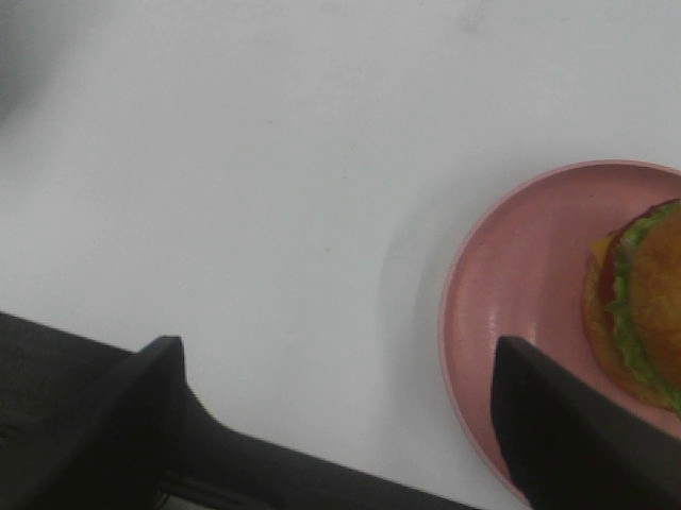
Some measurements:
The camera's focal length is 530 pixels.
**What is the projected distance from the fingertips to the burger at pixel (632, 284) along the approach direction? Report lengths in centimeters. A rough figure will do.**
About 14 centimeters

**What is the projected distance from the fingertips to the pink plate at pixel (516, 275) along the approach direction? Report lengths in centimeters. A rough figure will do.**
About 19 centimeters

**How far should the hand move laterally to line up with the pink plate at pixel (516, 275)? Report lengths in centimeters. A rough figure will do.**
Right 11 centimeters

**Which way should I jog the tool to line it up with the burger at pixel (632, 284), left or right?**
Right

